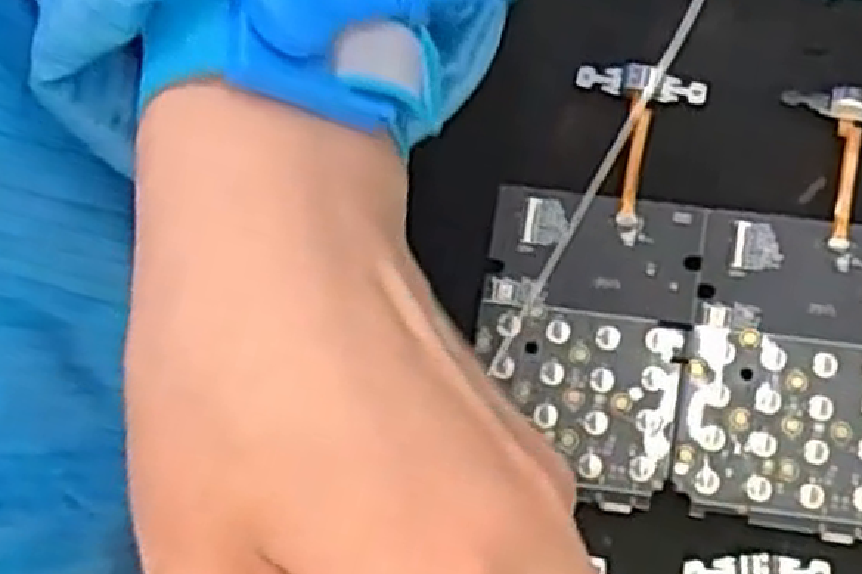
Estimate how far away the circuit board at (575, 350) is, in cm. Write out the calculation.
Edges: (655, 206), (612, 510)
True size: about 8.0 cm
Apparent size = sqrt((655 - 612)^2 + (510 - 206)^2) = 307 px
Focal length: about 1110 px
Distance from the camera = focal length * true size / apparent size = 1110 * 8.0 / 307 = 28.9 cm
